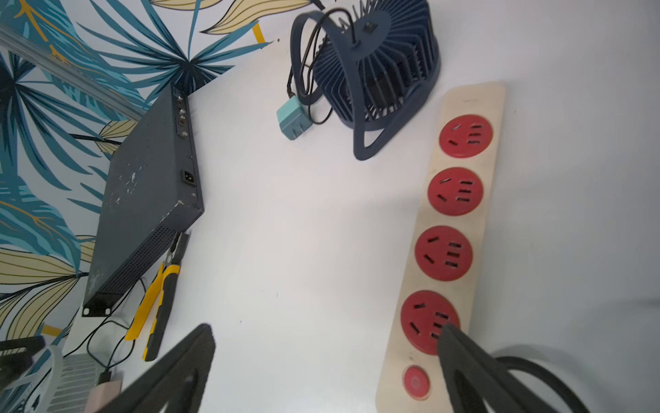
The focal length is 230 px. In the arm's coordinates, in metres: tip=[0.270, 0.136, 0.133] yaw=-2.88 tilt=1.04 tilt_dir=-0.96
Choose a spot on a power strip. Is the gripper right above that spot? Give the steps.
Power strip: pixel (436, 296)
Going straight down, the gripper lands at: (391, 335)
Gap right in the picture ≈ 0.035 m
Gap up in the picture ≈ 0.023 m
Picture right, in the arm's axes = (cos(yaw), sin(yaw)) = (cos(-2.88), sin(-2.88)) = (-0.966, -0.259)
Picture up, in the arm's axes = (-sin(yaw), cos(yaw)) = (0.259, -0.966)
Move = gap right * picture right + gap up * picture up = 0.035 * (-0.966, -0.259) + 0.023 * (0.259, -0.966) = (-0.028, -0.031) m
Goal = tip + move = (0.270, 0.136) + (-0.028, -0.031) = (0.242, 0.105) m
Length of the move = sqrt((-0.028)^2 + (-0.031)^2) = 0.042 m
Lined up (within 0.02 m)? 0.042 >= 0.02, so no
